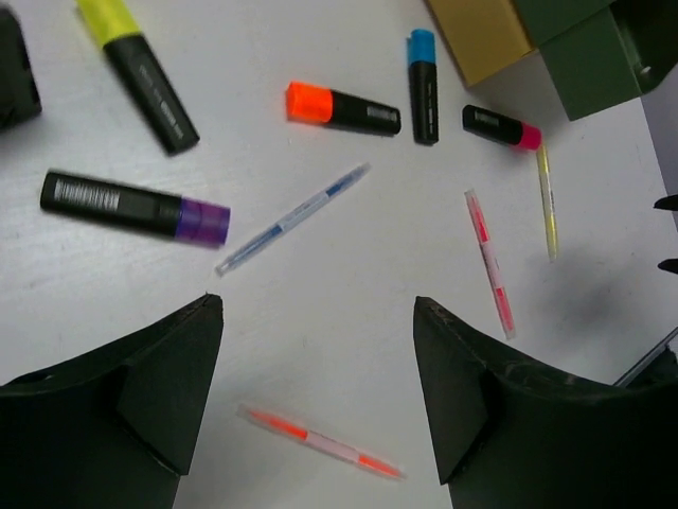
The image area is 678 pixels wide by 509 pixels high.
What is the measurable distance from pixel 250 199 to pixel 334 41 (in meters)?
0.16

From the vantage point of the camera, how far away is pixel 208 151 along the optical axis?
28.8 centimetres

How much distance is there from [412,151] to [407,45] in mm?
105

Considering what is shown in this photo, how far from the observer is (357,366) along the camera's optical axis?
0.33 meters

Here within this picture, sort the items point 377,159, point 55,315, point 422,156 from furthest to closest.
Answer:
point 422,156 > point 377,159 > point 55,315

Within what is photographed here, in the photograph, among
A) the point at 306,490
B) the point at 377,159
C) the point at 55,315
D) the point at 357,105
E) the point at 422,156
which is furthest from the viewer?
the point at 422,156

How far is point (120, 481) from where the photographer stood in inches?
3.13

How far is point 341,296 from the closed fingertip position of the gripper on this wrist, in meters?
0.18

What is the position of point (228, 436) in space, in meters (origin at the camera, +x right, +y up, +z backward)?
(-0.068, -0.118, -0.275)

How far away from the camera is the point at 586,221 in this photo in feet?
1.68

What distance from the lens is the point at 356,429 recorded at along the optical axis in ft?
1.06

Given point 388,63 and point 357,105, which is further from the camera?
point 388,63

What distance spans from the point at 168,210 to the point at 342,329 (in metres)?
0.15

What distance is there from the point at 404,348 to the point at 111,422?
0.982 feet

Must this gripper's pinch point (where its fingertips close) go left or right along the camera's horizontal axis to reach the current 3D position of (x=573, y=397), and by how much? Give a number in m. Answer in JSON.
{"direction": "right", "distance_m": 0.039}

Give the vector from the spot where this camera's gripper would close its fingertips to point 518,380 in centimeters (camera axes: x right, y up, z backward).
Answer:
(3.9, -0.5, 7.5)

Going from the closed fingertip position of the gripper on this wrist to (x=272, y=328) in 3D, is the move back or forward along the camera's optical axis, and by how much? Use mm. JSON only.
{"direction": "forward", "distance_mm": 149}

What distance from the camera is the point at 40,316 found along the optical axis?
9.10 inches

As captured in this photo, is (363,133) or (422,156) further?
(422,156)

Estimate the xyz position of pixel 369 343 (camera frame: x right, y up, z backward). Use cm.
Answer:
(3.1, -6.8, -33.7)

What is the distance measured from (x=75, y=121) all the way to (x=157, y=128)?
0.05m

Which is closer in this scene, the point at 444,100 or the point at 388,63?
the point at 388,63

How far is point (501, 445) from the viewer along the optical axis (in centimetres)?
7.1

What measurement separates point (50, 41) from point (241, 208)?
0.15m

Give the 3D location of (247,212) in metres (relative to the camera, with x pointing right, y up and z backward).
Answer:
(-0.060, 0.033, -0.298)

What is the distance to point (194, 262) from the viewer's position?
0.28 metres

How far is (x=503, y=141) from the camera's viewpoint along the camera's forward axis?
44.3 centimetres
